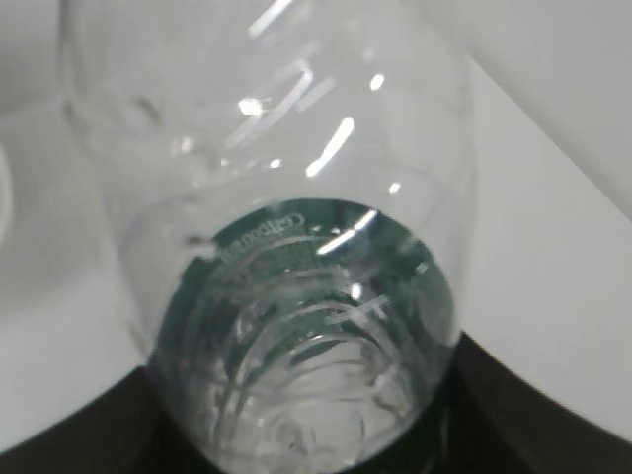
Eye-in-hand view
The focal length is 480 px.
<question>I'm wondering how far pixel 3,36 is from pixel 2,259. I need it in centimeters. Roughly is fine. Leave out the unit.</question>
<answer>13</answer>
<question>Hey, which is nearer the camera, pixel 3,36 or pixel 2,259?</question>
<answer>pixel 2,259</answer>
